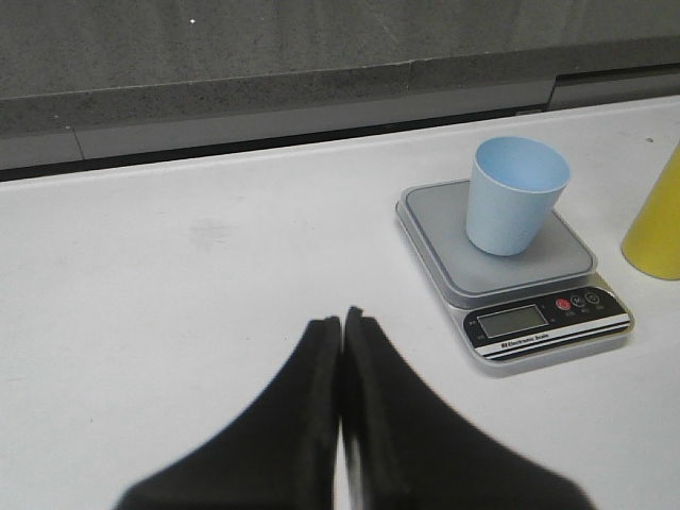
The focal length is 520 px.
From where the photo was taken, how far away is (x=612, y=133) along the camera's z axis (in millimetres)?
680

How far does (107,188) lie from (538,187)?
17.17 inches

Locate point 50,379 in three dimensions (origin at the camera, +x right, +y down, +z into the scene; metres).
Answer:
(-0.220, 0.112, 0.398)

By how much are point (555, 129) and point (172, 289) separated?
1.693 ft

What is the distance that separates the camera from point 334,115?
635 millimetres

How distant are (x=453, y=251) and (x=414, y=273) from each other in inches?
1.83

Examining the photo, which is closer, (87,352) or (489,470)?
(489,470)

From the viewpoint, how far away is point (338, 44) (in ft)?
2.041

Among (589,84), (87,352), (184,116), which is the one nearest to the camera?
(87,352)

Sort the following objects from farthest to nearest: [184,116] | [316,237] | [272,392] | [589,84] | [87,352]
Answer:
[589,84]
[184,116]
[316,237]
[87,352]
[272,392]

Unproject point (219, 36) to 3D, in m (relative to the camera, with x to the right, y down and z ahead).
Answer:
(-0.145, -0.232, 0.626)

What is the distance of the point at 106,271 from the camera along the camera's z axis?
18.86 inches

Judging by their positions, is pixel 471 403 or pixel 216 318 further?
pixel 216 318

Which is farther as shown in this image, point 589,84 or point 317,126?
point 589,84

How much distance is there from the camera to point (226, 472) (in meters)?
0.061

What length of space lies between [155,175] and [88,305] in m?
0.183

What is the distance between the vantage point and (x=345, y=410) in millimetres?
105

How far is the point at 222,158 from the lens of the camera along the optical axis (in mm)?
613

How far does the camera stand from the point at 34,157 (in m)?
0.570

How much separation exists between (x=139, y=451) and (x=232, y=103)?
1.175 feet

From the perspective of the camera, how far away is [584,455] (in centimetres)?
36.8

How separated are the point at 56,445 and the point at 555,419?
354 mm

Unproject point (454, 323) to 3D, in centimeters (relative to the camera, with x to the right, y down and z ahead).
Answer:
(9.7, 7.9, 44.9)
